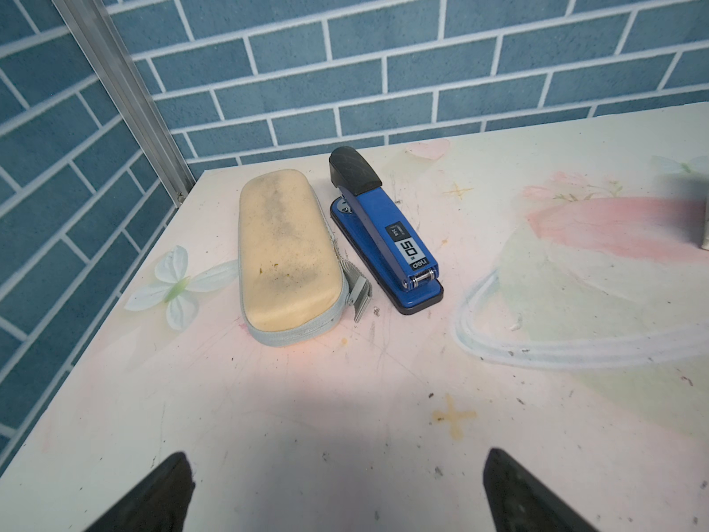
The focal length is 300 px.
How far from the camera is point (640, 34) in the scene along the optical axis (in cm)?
33.9

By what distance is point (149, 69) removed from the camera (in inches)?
13.35

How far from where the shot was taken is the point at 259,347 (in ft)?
0.680

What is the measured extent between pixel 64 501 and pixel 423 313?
0.244 m

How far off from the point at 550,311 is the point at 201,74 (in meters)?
0.411

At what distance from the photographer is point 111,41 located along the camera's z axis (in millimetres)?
320

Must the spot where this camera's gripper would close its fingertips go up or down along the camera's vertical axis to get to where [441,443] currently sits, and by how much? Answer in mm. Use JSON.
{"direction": "down", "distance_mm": 33}

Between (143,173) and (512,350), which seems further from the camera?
(143,173)

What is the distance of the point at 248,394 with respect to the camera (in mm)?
185

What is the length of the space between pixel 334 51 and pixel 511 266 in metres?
0.276

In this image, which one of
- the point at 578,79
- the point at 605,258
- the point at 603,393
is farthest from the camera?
the point at 578,79

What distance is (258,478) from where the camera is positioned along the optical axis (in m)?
0.153

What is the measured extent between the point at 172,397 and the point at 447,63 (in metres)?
0.394

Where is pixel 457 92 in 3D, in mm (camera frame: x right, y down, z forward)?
(116, -183, 361)

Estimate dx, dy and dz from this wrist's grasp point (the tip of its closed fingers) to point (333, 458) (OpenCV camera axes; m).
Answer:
(-0.006, 0.043, 0.065)

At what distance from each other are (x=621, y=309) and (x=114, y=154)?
52.1cm

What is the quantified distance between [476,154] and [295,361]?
0.967 ft

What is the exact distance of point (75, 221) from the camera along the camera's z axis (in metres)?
0.312

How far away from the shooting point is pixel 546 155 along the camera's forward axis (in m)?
0.336

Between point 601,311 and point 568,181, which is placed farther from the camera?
point 568,181

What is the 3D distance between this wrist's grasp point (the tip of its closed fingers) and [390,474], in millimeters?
77

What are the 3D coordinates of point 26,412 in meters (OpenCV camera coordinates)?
(-0.300, 0.124, 0.246)

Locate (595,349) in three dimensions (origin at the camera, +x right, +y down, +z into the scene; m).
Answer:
(0.144, 0.047, 0.186)

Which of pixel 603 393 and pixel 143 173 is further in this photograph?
pixel 143 173

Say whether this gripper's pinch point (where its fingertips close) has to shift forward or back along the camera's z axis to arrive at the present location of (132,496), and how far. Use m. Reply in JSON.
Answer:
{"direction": "back", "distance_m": 0.023}

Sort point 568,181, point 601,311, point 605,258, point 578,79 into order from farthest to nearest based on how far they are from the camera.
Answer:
point 578,79
point 568,181
point 605,258
point 601,311

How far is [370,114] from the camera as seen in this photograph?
14.67 inches
